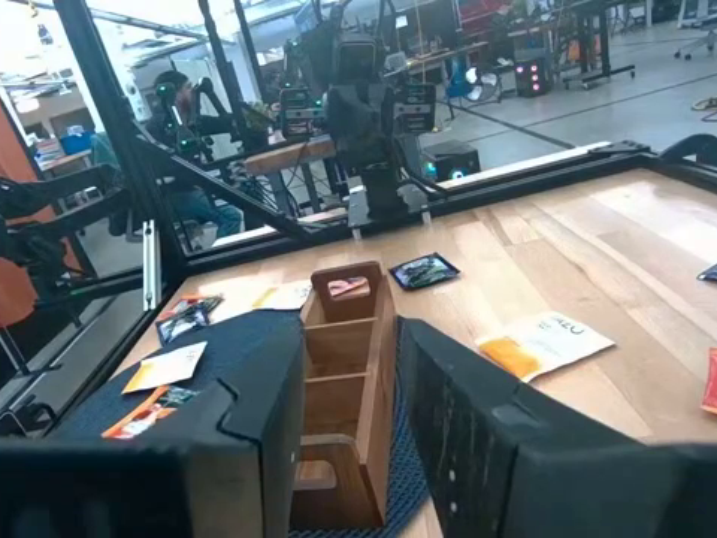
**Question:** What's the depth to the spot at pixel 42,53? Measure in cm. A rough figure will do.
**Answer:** ~337 centimetres.

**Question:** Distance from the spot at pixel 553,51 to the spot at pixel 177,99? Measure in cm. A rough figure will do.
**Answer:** ~368 centimetres.

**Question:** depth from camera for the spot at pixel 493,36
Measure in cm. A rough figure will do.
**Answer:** ~436 centimetres.

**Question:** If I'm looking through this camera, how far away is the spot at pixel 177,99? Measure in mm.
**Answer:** ~2132 millimetres.

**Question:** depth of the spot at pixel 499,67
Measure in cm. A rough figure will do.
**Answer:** ~446 centimetres.

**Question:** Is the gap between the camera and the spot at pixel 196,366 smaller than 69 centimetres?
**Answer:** Yes.

